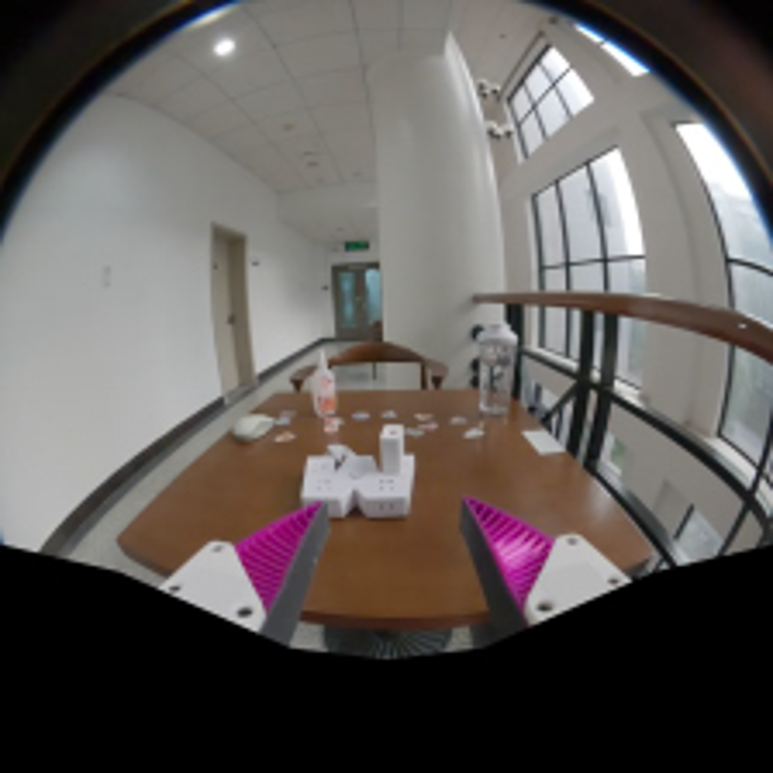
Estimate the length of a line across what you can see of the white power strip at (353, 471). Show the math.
Actual size ≈ 14.8 cm
Opposite edges: (305, 471), (412, 471)
Size in pixels = 412 − 305 = 107 px
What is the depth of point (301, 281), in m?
6.201
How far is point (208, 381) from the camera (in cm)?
283.0
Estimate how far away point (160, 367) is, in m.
2.020
